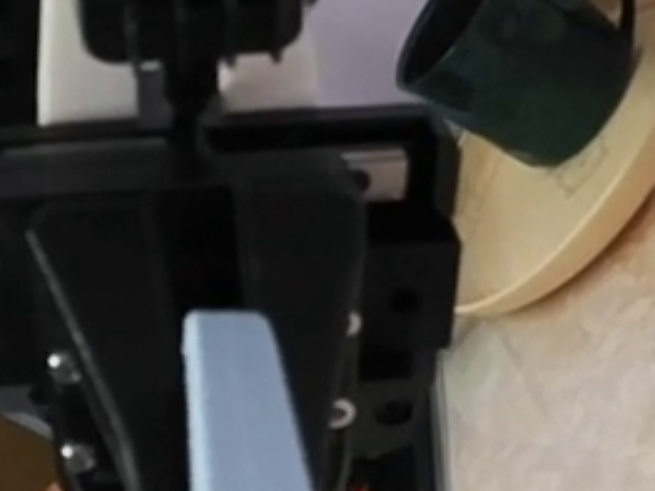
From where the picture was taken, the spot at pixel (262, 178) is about 8.3 inches away.
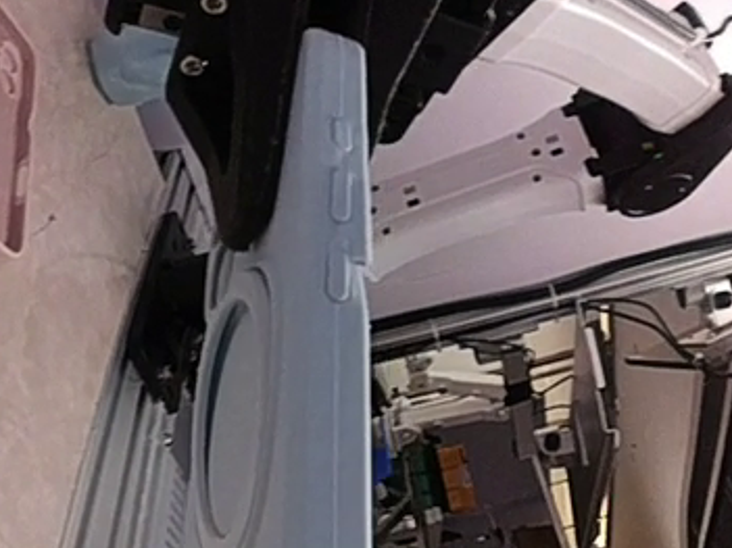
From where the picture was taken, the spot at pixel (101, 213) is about 19.1 inches away.
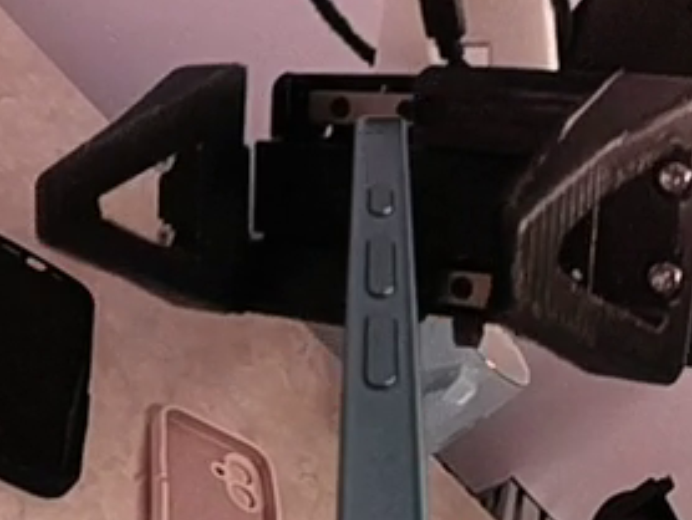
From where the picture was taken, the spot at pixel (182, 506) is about 16.2 inches away.
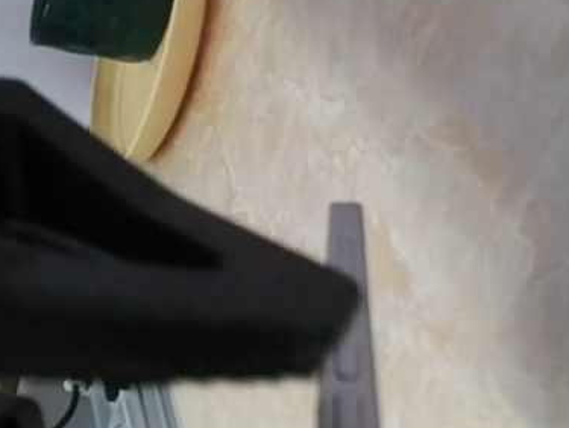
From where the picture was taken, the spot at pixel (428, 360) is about 9.4 inches away.
